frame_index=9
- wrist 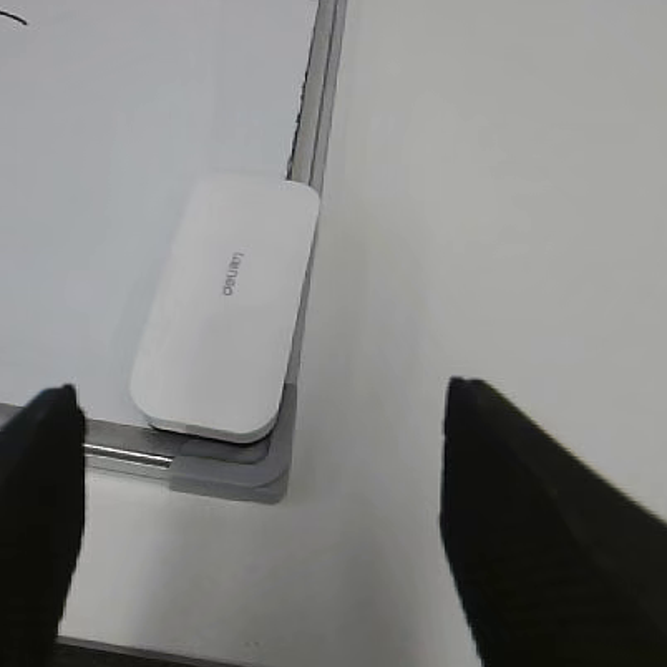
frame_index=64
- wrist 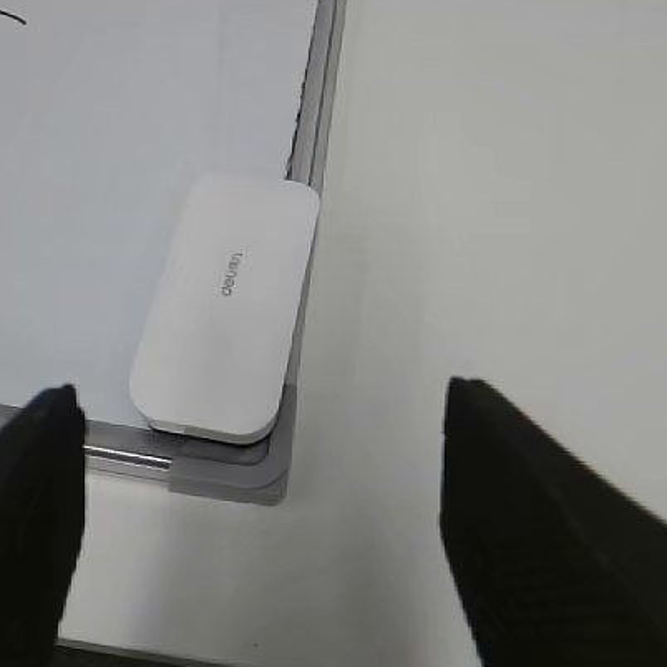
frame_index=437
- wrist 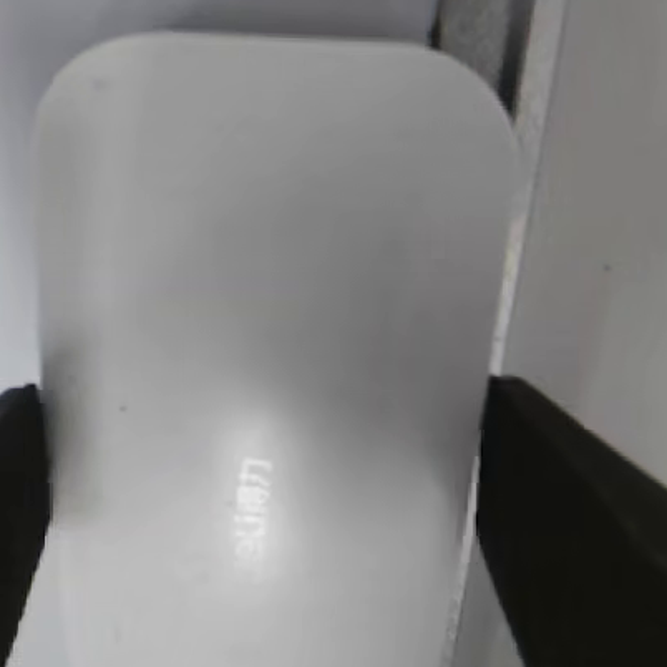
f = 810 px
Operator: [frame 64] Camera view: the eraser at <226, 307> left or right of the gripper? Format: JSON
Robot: {"value": "left"}
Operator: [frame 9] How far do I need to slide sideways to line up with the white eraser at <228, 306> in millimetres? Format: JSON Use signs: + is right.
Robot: {"right_mm": -10}
